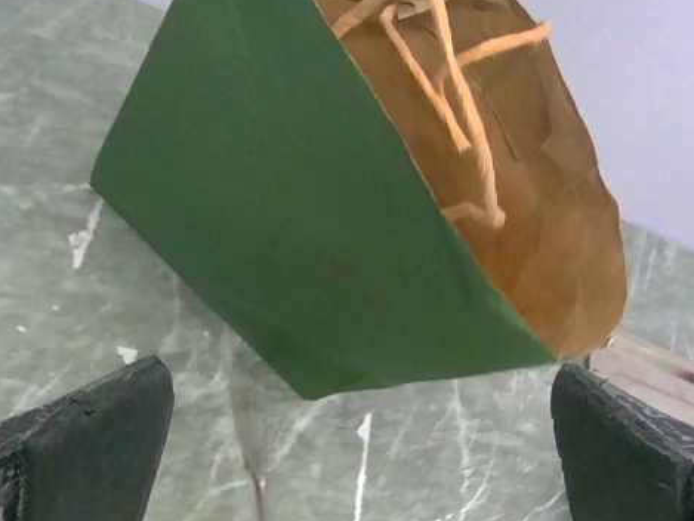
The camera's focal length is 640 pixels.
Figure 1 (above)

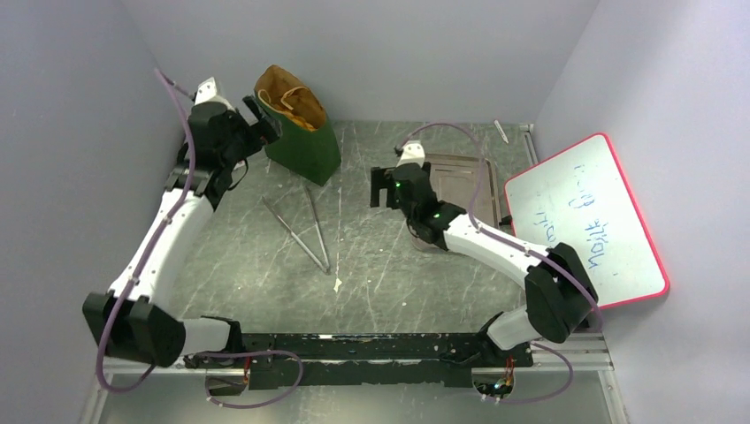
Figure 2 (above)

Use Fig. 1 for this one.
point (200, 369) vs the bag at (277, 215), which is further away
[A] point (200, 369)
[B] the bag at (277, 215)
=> A
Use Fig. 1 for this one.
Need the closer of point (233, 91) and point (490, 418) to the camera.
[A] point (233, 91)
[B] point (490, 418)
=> A
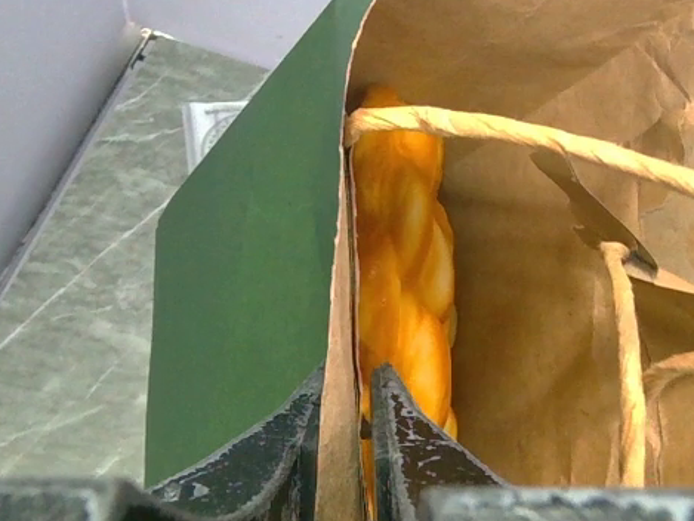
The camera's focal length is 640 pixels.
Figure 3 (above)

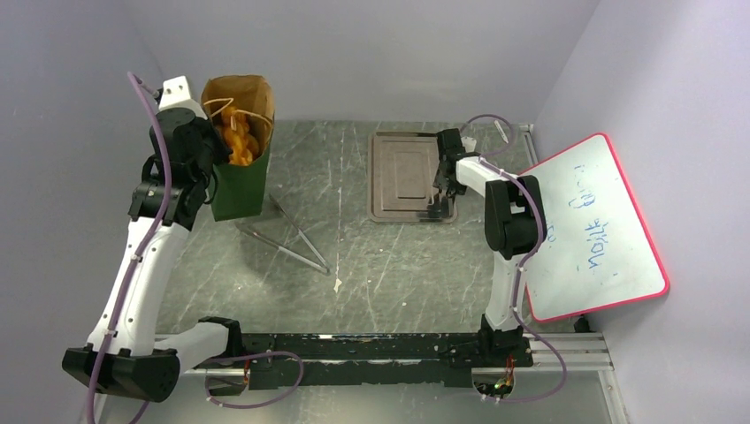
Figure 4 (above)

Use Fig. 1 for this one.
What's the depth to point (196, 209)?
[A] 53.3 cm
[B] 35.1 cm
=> B
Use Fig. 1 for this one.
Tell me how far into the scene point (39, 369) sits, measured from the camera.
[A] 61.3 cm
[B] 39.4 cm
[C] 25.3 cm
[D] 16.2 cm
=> B
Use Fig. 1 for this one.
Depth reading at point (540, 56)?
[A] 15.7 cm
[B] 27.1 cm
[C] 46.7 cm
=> B
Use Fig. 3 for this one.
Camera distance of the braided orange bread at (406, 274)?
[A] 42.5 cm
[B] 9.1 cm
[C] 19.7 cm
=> C
